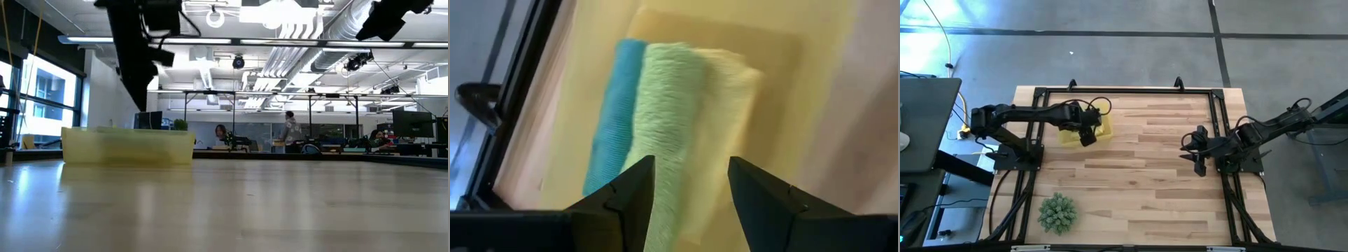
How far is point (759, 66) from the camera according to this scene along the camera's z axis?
18.7 cm

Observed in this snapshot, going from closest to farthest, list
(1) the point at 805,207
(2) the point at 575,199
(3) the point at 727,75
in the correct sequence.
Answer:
(1) the point at 805,207 → (3) the point at 727,75 → (2) the point at 575,199

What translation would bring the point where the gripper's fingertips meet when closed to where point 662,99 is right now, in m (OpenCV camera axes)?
(-0.019, -0.039, 0.048)

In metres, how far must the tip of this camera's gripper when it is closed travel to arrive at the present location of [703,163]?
0.064

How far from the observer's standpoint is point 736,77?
157 mm

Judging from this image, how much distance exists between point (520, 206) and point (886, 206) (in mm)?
380

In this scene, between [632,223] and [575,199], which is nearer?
[632,223]

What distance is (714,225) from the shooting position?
20.6 cm

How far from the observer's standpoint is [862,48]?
0.535ft

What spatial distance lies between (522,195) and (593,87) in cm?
17.5

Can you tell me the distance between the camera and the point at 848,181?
171 mm

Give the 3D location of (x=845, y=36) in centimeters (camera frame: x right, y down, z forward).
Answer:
(12.6, -6.8, 16.6)

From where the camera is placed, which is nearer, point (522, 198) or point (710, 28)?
point (710, 28)

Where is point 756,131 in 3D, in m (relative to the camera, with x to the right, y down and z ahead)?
(0.068, 0.002, 0.191)

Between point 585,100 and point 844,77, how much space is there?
9.41 inches

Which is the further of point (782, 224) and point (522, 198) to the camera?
point (522, 198)

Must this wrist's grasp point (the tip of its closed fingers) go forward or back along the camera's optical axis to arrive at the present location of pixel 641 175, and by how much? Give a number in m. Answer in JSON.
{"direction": "back", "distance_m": 0.030}

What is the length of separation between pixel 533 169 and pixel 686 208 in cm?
21.1

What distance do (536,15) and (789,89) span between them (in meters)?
0.280

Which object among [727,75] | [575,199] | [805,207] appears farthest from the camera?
[575,199]

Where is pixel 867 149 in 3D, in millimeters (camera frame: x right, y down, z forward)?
(142, 15, 166)

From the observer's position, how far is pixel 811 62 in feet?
0.572

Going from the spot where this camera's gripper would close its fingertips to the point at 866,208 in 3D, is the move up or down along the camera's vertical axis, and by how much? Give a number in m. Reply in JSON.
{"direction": "down", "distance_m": 0.041}

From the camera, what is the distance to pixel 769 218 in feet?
0.235

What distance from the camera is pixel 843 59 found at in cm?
16.7

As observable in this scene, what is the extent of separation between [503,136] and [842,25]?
0.379 m

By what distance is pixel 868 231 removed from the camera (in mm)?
40
